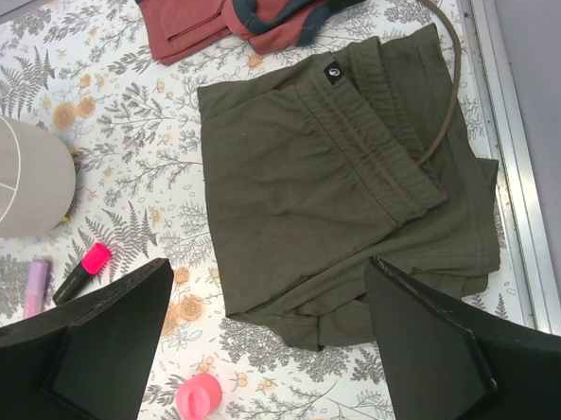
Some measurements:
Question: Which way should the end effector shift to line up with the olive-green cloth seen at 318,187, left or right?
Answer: Right.

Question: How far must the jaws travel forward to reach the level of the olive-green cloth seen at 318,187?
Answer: 0.172 m.

